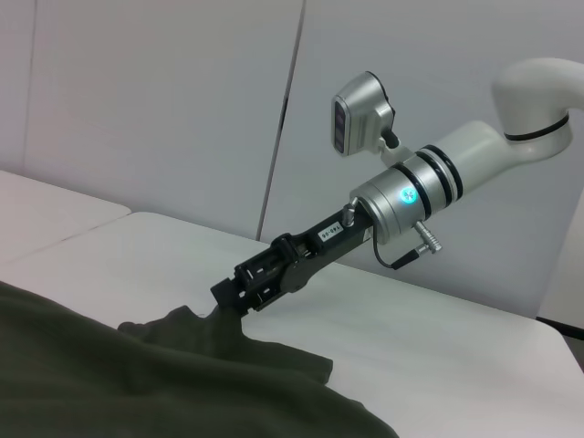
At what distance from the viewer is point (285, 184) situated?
0.77 m

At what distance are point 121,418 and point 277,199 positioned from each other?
0.47 metres

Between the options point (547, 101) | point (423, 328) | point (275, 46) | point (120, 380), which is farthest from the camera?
point (275, 46)

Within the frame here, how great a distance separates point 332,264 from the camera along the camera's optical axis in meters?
0.76

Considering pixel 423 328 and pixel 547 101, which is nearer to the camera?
pixel 547 101

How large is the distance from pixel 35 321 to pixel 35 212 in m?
0.31

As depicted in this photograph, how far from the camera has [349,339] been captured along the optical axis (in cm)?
54.5

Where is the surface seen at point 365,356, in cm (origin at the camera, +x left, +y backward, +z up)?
(-7.4, -52.1, -12.5)

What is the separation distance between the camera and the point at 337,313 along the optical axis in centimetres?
60.0

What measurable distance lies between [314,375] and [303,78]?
0.42 metres

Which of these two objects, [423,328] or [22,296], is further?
[423,328]

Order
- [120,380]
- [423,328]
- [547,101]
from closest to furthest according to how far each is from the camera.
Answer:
[120,380]
[547,101]
[423,328]

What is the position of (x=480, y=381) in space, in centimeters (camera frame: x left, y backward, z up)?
(-17.9, -51.7, -14.7)

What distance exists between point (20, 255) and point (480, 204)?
543 millimetres

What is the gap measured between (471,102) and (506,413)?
38.4 centimetres

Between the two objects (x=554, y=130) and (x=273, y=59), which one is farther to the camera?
(x=273, y=59)

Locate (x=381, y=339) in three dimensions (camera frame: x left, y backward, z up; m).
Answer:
(-0.096, -0.559, -0.118)

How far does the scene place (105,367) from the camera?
0.40m

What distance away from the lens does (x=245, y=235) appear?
31.50 inches

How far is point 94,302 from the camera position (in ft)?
1.69

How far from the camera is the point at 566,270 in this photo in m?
1.70

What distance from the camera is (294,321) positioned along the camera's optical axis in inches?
22.03

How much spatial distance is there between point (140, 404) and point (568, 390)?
409mm
